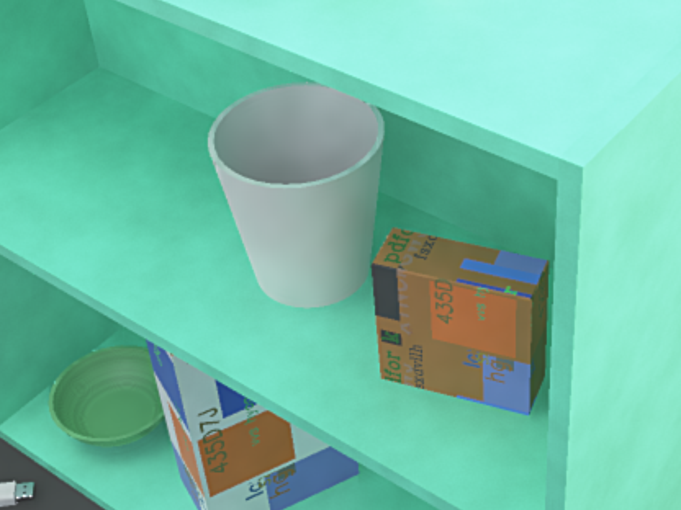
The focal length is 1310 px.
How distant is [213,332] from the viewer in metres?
0.690

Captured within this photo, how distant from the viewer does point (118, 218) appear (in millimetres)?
766

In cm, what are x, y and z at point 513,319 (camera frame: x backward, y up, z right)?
(-59.0, -2.9, 7.8)

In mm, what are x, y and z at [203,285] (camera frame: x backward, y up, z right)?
(-718, -16, -74)

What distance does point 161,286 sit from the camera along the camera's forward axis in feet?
2.360

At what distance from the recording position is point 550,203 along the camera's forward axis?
677 millimetres

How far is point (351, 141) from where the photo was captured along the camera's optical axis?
696 millimetres

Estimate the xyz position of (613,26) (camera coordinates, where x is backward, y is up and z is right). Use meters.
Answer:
(-0.479, 0.084, 0.100)

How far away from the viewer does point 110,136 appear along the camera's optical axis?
0.828 m

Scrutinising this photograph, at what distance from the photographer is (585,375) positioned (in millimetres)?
495

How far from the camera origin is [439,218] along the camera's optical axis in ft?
2.441

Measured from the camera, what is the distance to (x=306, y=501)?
87.7 centimetres

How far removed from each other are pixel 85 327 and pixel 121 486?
138 mm
